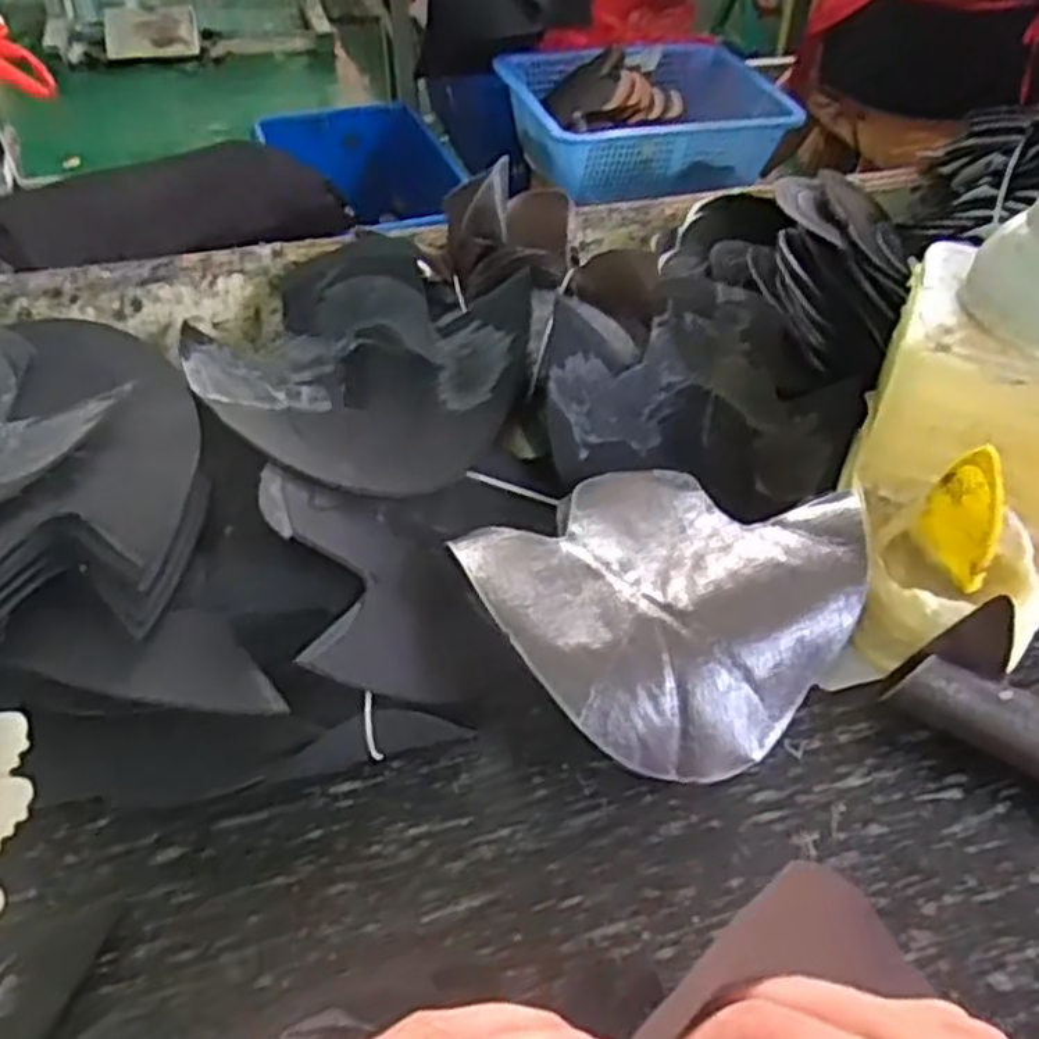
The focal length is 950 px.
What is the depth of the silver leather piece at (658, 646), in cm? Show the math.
Edge pixels: (450, 547), (866, 547)
Actual size: about 19.3 cm
Size in the image = 866 - 450 = 416 px
Depth = focal length * actual size / size in the image = 950 * 19.3 / 416 = 44.1 cm
